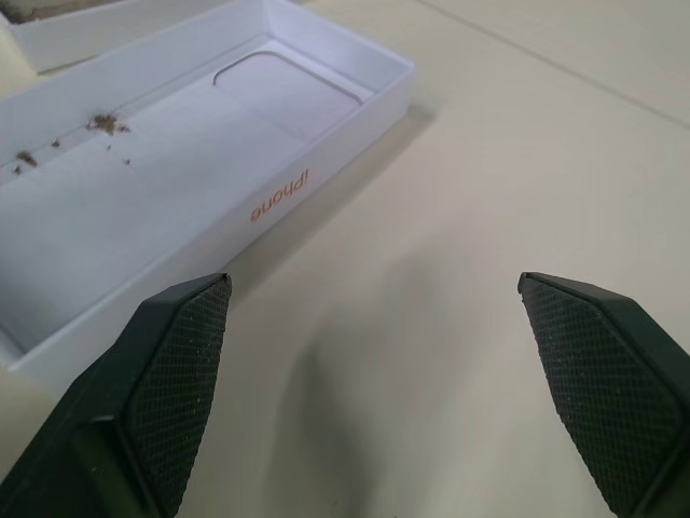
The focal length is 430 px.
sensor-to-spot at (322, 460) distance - 12 cm
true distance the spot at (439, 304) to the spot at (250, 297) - 6 cm
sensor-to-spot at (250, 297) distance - 15 cm
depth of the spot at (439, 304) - 15 cm
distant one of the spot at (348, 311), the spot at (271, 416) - the spot at (348, 311)
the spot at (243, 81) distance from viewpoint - 22 cm
